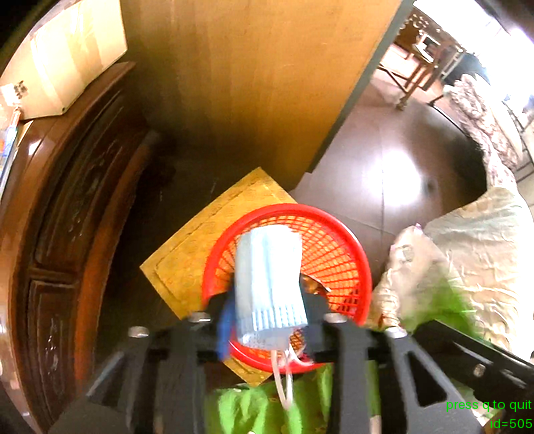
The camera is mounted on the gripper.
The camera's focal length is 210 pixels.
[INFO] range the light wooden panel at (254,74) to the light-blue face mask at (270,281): 372 mm
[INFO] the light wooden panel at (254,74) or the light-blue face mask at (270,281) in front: the light-blue face mask
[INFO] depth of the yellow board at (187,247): 407 mm
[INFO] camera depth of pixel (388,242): 664 mm
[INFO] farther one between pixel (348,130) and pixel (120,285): pixel (348,130)
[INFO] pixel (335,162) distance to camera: 732 mm
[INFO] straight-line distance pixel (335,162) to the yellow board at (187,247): 610 mm
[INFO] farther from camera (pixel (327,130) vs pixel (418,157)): pixel (418,157)
